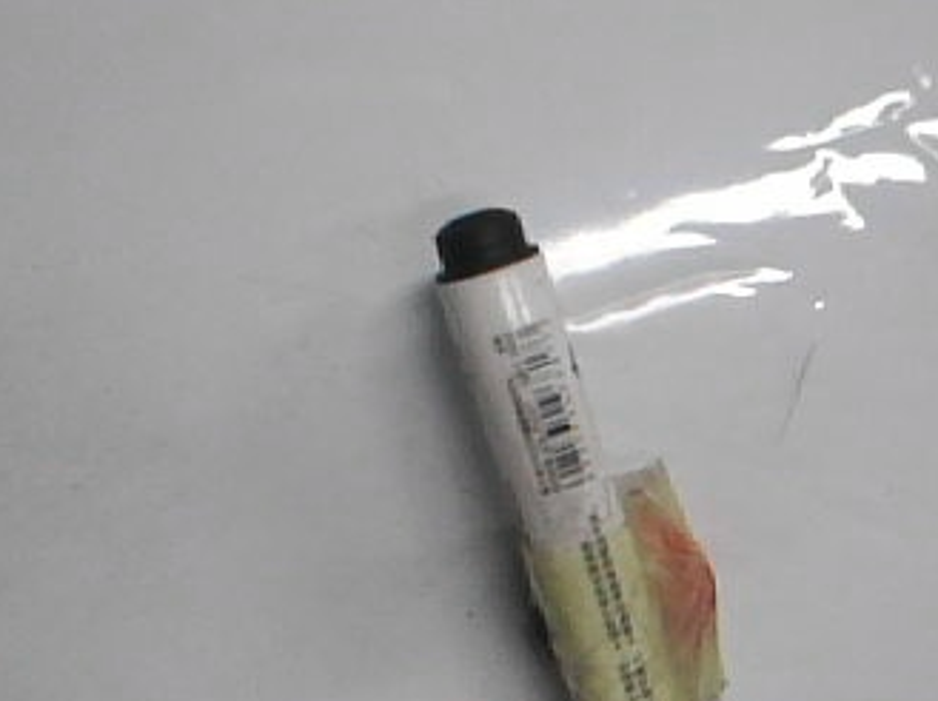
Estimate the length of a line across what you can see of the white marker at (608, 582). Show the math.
Actual span ≈ 1.7 cm
Endpoints: (542, 606), (649, 568)
Apparent span = √((649 − 542)² + (606 − 568)²) = 114 px
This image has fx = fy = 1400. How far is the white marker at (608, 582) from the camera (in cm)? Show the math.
Distance from the camera = focal length × actual span / apparent span = 1400 × 1.7 / 114 = 20.9 cm
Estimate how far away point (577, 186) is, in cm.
21.6
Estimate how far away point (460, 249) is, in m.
0.196
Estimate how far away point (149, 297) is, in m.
0.211
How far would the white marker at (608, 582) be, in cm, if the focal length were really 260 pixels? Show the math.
Distance from the camera = focal length × actual span / apparent span = 260 × 1.7 / 114 = 3.9 cm
